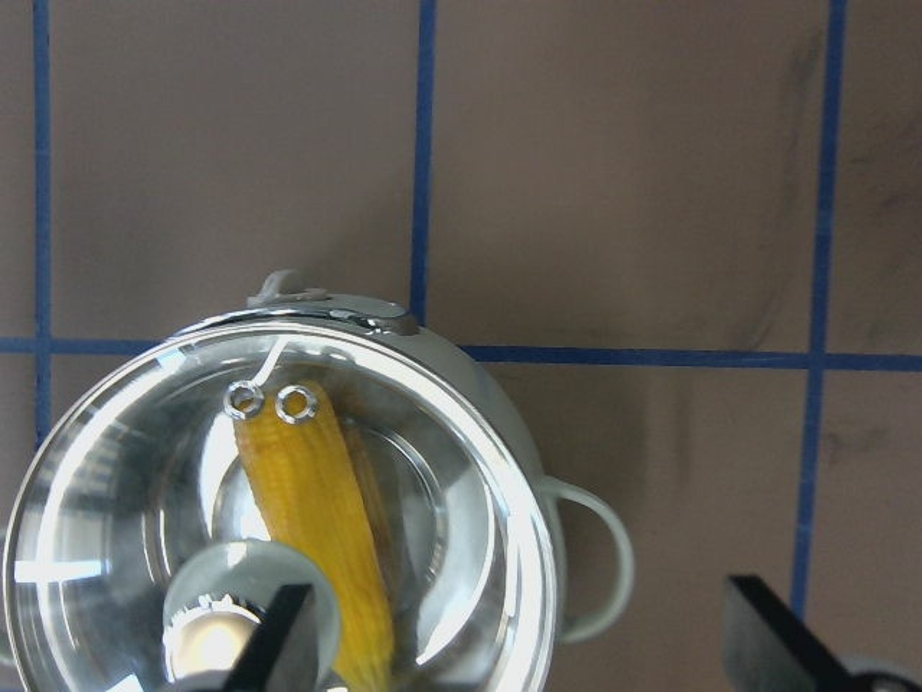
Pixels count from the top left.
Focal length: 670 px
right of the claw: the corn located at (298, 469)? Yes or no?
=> No
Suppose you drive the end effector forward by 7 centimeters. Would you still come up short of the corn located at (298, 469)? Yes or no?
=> Yes
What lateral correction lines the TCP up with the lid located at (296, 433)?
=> Left 9.4 centimeters
